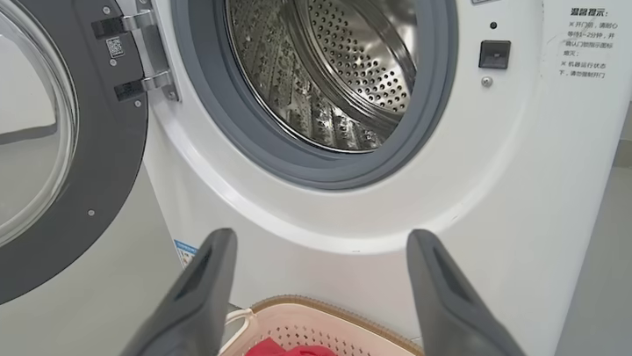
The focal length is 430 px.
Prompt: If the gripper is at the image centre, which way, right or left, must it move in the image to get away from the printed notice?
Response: left

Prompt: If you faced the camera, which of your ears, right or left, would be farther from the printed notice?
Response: right

